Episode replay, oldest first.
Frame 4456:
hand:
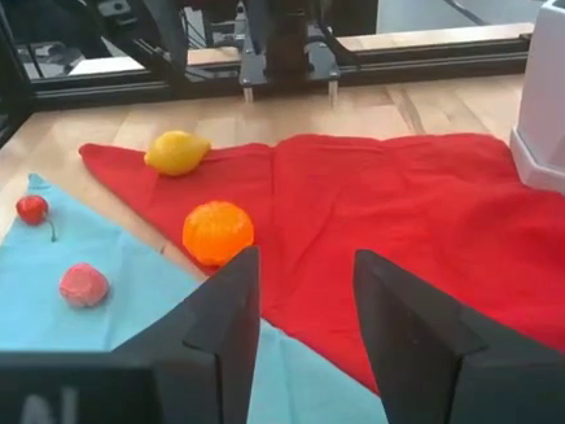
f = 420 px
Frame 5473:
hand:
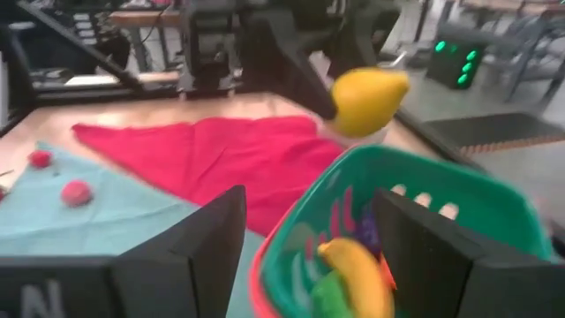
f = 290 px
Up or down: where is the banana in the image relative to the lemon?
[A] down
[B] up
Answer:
A
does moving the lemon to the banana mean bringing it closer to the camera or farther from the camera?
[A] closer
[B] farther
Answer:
B
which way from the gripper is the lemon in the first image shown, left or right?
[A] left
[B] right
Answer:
A
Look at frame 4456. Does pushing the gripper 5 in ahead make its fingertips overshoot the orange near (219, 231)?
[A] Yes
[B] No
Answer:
B
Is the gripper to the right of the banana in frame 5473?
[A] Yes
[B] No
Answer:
B
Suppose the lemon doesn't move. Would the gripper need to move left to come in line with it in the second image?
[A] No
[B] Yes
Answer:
A
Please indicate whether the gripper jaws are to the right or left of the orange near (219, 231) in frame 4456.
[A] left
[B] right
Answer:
B
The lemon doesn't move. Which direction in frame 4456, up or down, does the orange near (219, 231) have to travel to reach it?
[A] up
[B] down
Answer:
A
